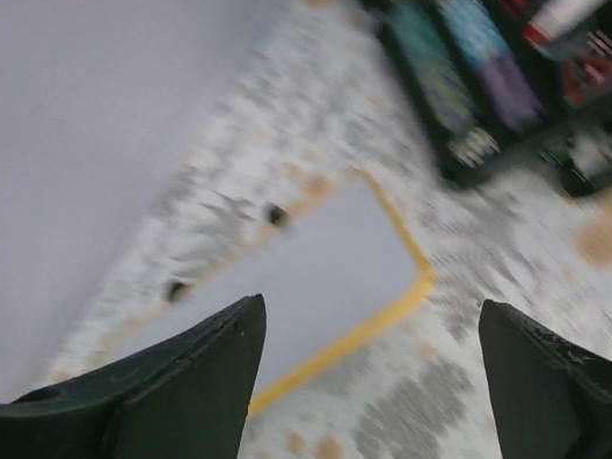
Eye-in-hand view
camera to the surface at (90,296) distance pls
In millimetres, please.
about 658 mm
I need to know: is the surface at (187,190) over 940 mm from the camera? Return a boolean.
false
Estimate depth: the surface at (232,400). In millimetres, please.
about 124 mm
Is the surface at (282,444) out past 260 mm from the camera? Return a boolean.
true
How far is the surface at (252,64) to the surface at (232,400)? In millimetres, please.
about 585 mm
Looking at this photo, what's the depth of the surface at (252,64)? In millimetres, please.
about 651 mm
